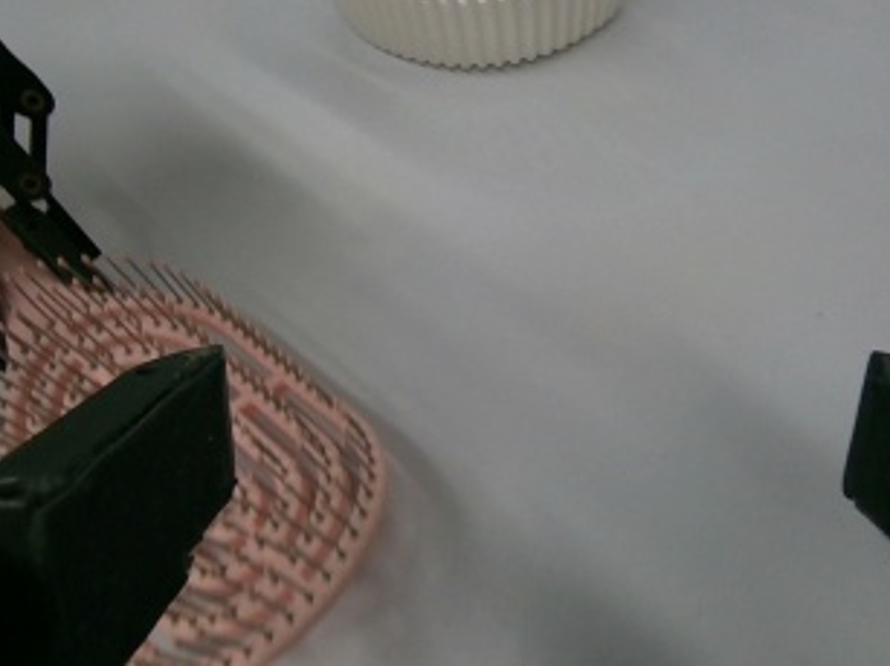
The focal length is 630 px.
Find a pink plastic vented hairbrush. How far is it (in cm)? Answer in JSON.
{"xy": [94, 325], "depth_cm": 17.7}
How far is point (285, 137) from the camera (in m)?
0.26
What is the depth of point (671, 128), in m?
0.23
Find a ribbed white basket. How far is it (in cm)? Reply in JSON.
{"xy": [447, 18], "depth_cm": 25.0}
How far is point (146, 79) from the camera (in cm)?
30.5
